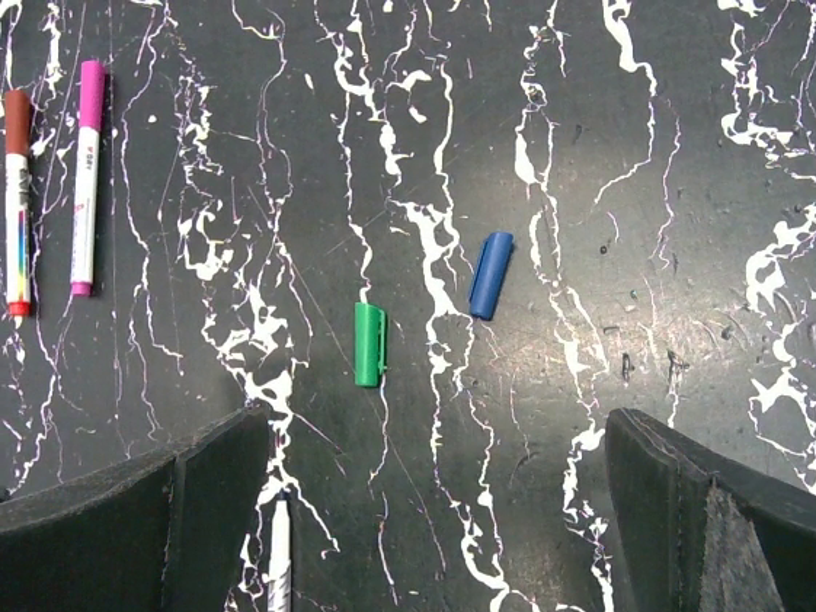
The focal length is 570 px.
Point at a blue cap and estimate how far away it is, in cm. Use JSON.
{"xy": [499, 243], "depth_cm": 27.3}
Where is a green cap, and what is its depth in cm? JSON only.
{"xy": [370, 319], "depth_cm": 28.3}
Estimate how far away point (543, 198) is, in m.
0.281
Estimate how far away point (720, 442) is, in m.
0.252
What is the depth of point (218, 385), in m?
0.309
